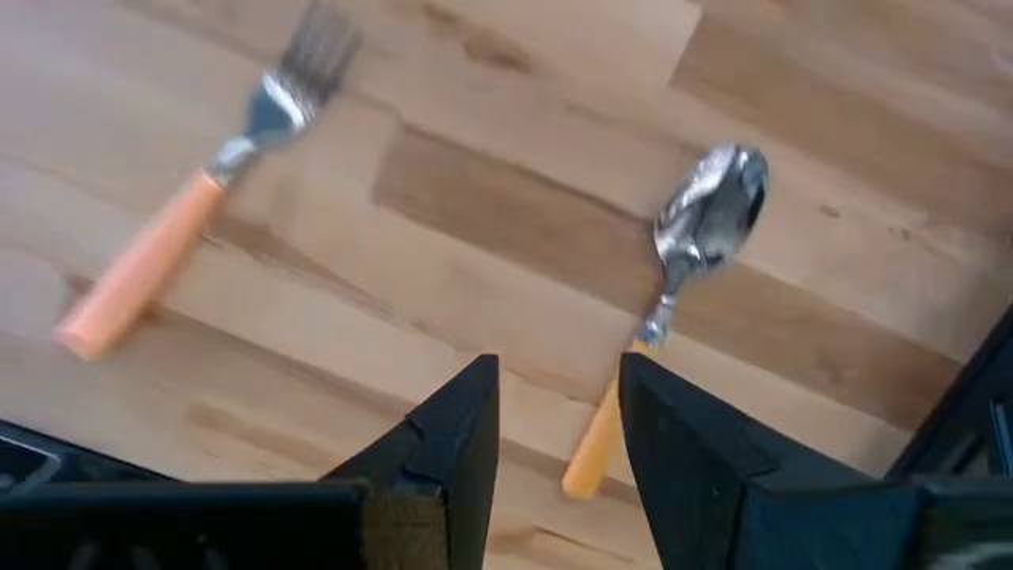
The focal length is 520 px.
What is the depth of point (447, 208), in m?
0.239
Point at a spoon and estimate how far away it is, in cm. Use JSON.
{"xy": [705, 220], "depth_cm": 24.0}
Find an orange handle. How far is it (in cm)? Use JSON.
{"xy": [97, 323], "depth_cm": 24.0}
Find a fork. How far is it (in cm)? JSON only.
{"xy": [296, 87], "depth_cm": 22.3}
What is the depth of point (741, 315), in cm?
25.5
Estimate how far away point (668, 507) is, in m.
0.081
